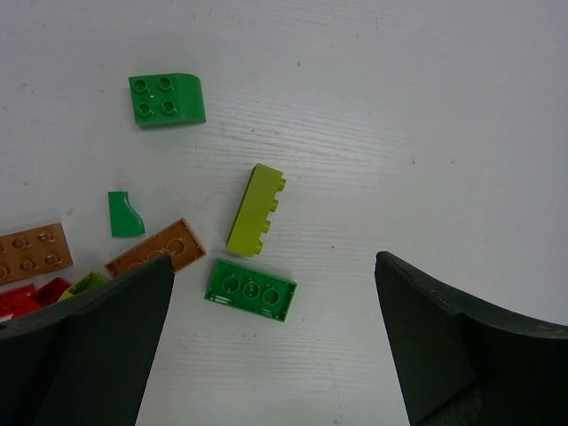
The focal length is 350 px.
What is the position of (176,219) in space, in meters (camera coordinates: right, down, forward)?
(-0.082, 0.003, 0.262)

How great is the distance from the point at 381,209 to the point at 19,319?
25.5cm

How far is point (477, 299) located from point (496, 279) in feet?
0.875

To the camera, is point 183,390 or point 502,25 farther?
point 502,25

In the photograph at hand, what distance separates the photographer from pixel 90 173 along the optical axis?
0.821 feet

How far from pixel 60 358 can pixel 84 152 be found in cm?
21.2

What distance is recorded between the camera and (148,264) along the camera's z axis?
0.128m

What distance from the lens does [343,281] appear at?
28.8 cm

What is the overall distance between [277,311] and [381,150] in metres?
0.154

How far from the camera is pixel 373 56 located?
0.285 m

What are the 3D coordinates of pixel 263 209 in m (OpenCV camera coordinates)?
(-0.016, -0.005, 0.244)

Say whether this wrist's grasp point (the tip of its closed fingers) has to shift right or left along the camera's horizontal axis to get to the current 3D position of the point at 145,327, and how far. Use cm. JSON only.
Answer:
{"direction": "left", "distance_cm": 4.3}

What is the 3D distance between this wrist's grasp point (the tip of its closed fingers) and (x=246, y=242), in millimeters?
95

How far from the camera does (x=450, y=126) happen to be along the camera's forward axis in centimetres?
30.0

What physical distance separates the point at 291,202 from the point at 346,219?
4.8 centimetres

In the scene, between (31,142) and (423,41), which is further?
(423,41)

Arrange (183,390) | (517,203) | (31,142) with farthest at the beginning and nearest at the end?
(517,203)
(183,390)
(31,142)

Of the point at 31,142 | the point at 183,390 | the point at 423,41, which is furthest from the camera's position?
the point at 423,41

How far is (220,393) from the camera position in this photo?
0.274m

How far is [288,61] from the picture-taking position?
0.273 metres

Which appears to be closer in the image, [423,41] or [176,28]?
[176,28]

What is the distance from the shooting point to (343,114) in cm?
28.3

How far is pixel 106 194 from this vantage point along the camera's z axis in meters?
0.253

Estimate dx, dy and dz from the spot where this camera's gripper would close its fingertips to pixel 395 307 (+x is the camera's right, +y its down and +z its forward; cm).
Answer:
(4.3, 1.3, -2.8)

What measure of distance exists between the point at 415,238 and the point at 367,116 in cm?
11.0

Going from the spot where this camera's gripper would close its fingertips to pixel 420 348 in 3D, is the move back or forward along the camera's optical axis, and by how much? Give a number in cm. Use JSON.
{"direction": "back", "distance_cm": 5.0}

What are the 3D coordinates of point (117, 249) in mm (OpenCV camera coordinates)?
(-123, 25, 256)
